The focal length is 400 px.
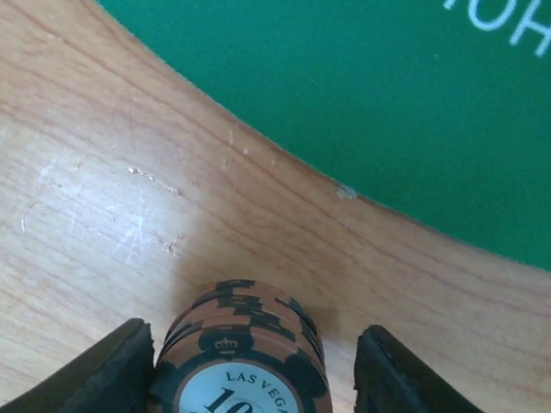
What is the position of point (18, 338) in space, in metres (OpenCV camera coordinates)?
(-0.076, 0.039, 0.115)

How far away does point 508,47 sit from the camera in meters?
0.089

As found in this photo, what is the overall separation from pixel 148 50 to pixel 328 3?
0.043 m

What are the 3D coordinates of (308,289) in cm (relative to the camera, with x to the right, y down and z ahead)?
(0.9, 2.2, 10.7)

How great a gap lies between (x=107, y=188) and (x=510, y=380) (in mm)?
119

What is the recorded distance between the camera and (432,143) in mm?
95

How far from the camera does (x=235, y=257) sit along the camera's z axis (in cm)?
10.6

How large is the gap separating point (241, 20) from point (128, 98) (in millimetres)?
33

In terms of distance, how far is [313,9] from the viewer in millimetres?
89

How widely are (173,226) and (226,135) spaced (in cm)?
2.8

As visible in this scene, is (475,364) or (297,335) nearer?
(297,335)

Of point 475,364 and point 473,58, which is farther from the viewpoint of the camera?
point 475,364

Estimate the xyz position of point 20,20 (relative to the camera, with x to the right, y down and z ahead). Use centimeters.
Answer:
(-6.2, -4.5, 9.4)

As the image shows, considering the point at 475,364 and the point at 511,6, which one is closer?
the point at 511,6

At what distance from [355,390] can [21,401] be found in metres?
0.050

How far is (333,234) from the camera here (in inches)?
4.07

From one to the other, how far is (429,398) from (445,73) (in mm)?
67

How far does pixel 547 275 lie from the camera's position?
0.103m

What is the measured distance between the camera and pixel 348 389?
7.1cm

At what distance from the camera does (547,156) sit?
0.310 ft

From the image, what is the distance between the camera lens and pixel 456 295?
0.347 ft
